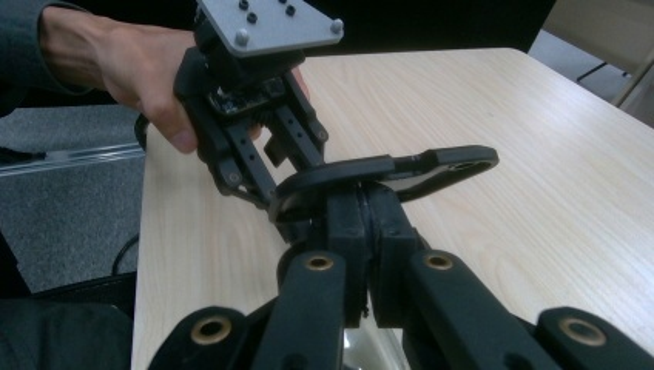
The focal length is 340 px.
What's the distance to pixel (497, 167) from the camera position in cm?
About 34.1 centimeters.
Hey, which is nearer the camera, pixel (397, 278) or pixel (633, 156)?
Pixel (397, 278).
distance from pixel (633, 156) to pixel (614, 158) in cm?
About 2.5 centimeters.
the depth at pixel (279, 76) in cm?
About 20.2 centimeters.
